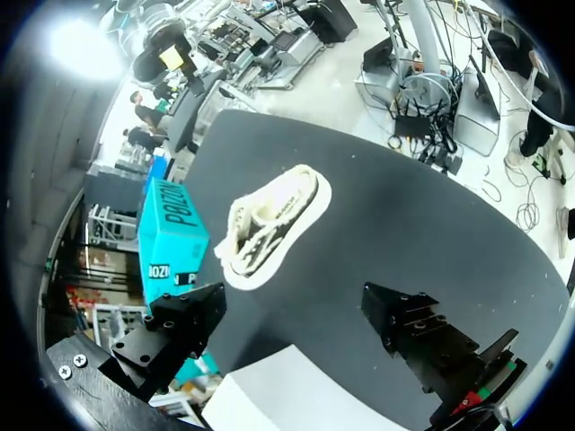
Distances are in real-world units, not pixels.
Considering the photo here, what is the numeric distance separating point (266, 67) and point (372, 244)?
8.057 feet

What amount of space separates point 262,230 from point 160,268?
39.2 cm

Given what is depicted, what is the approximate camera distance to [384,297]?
3.23 inches

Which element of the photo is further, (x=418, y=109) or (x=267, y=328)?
(x=418, y=109)

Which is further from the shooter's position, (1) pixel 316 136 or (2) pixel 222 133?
(2) pixel 222 133

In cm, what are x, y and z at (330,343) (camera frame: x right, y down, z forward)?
(5.8, 19.1, 24.9)

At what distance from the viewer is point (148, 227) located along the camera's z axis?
67.9 centimetres

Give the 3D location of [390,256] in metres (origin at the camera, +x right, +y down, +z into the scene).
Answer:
(0.129, 0.046, 0.227)

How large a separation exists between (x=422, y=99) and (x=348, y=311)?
3.613 feet

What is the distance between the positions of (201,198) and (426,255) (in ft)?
2.031

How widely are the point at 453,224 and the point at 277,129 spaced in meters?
0.398

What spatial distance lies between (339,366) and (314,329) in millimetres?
79

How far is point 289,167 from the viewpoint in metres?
0.359

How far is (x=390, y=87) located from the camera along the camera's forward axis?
0.671 meters

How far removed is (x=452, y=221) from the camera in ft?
0.594

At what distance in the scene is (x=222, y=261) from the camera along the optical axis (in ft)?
1.112

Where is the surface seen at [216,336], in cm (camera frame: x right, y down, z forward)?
(-21.6, 32.2, 42.9)

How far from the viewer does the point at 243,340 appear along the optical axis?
363mm

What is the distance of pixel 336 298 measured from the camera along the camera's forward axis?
0.855 ft

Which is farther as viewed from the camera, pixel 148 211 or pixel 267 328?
pixel 148 211

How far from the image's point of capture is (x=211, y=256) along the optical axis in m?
0.481

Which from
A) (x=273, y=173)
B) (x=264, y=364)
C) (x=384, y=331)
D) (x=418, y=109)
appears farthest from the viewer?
(x=418, y=109)

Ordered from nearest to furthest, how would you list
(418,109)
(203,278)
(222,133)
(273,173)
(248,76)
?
(273,173) → (203,278) → (222,133) → (418,109) → (248,76)
